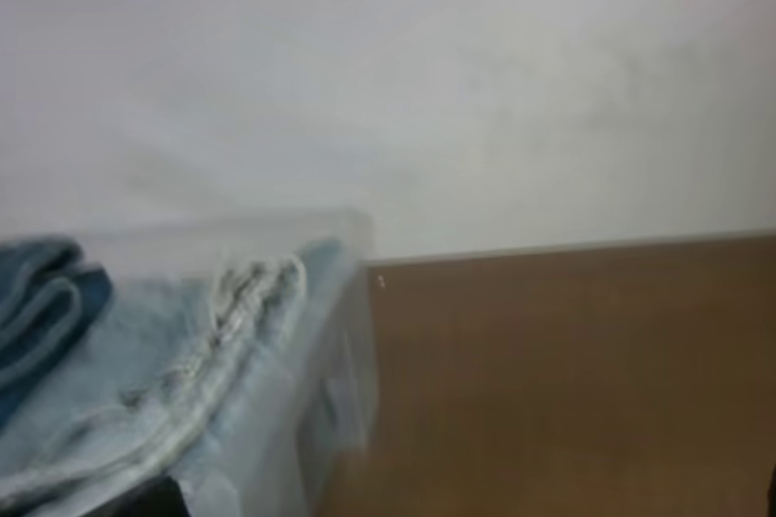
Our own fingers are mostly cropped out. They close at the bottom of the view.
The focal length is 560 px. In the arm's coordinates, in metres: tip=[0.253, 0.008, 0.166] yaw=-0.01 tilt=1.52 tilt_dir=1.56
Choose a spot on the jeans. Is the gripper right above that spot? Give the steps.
Jeans: pixel (6, 301)
Where the gripper would land: below the picture
Error right in the picture ≈ -0.265 m
Error up in the picture ≈ 0.215 m
Picture right, in the arm's axes = (cos(yaw), sin(yaw)) = (cos(-0.01), sin(-0.01)) = (1.000, -0.010)
Picture up, in the arm's axes = (-sin(yaw), cos(yaw)) = (0.010, 1.000)
Move = error right × picture right + error up × picture up = -0.265 × (1.000, -0.010) + 0.215 × (0.010, 1.000) = (-0.263, 0.218) m
Goal = tip + move = (0.253, 0.008) + (-0.263, 0.218) = (-0.010, 0.226) m
Distance to move = √((-0.263)² + 0.218²) = 0.342 m
Lined up (within 0.02 m)? 0.342 ≥ 0.02, so no
